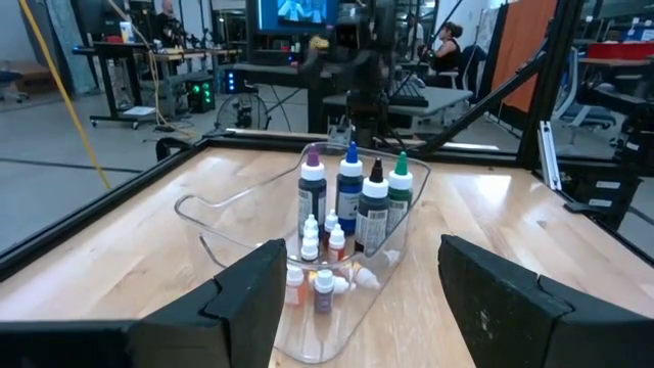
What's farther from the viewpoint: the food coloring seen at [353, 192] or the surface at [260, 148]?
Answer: The surface at [260, 148] is the farther one.
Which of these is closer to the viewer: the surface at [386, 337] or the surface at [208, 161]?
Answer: The nearer one is the surface at [386, 337].
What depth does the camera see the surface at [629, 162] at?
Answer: That's 26.9 inches.
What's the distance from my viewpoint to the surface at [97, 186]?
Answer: Looks like 85.7 inches.
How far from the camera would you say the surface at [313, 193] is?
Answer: 13.8 inches or so.
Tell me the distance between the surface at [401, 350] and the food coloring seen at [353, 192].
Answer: Close to 6.3 inches.
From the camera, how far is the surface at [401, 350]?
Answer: The surface at [401, 350] sits about 10.9 inches away.
